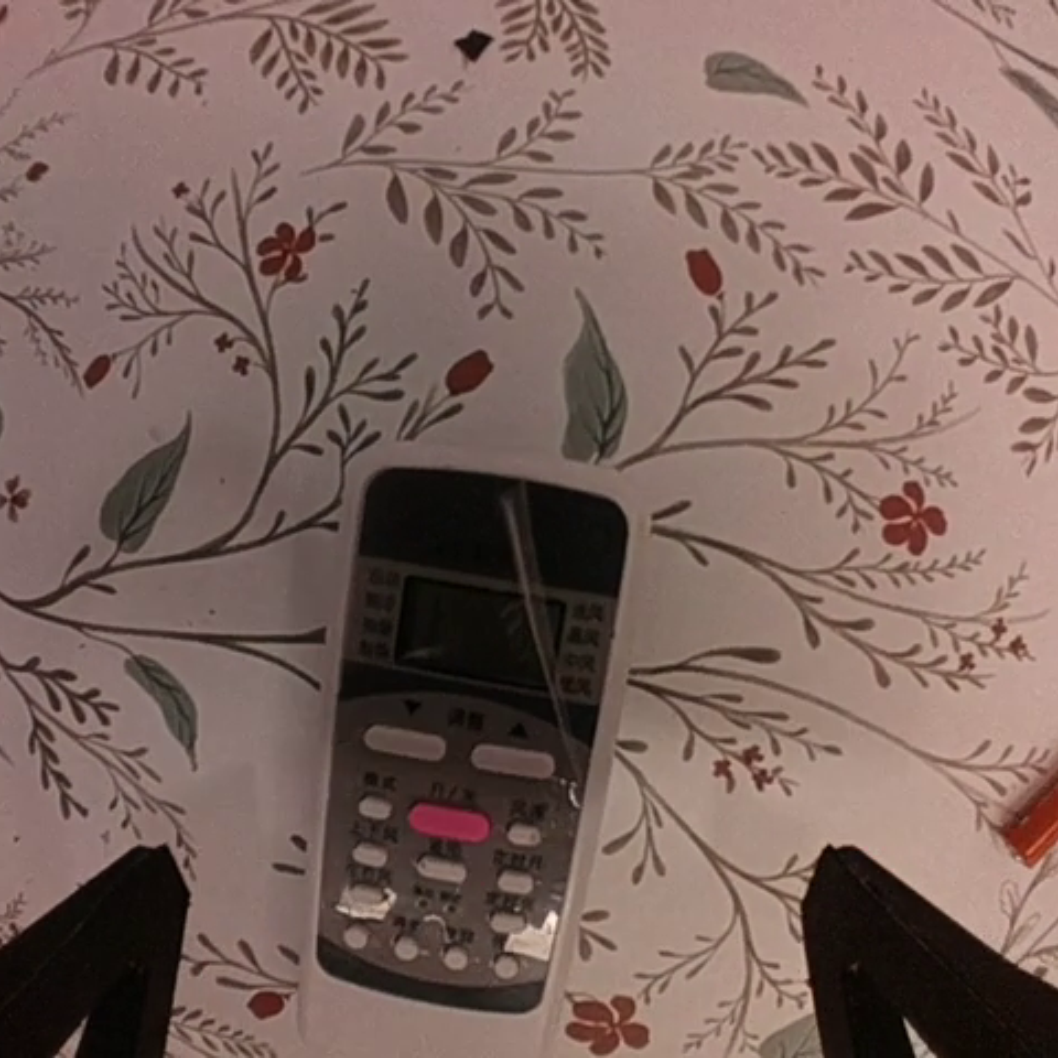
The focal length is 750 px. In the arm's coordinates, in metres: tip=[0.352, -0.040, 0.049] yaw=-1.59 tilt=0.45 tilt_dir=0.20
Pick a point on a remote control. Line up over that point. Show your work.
Remote control: at (481, 666)
Where the gripper would land: (513, 819)
Offset right in the image ≈ -0.006 m
Offset up in the image ≈ 0.028 m
Image right, in the arm's axes = (cos(yaw), sin(yaw)) = (cos(-1.59), sin(-1.59)) = (-0.019, -1.000)
Image up, in the arm's axes = (-sin(yaw), cos(yaw)) = (1.000, -0.019)
Move = offset right * image right + offset up * image up = -0.006 * (-0.019, -1.000) + 0.028 * (1.000, -0.019) = (0.028, 0.005) m
New position = tip + move = (0.352, -0.040) + (0.028, 0.005) = (0.380, -0.035) m
Length of the move = sqrt(0.028^2 + 0.005^2) = 0.028 m
Lined up already (within 0.02 m)? 0.028 >= 0.02, so no
